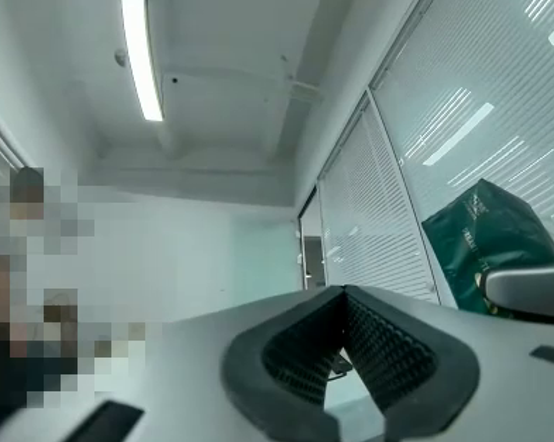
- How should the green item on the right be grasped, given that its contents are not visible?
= It should be grasped gently and lifted slowly, to avoid crushing or spilling any contents.
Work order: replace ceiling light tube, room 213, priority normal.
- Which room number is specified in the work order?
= Room 213
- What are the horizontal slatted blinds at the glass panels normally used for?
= Controlling light and providing privacy
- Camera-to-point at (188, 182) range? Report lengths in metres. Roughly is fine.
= 3.1
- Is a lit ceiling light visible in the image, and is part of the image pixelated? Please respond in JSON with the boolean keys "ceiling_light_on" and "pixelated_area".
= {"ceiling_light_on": true, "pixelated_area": true}
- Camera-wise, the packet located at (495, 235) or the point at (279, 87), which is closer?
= packet located at (495, 235)
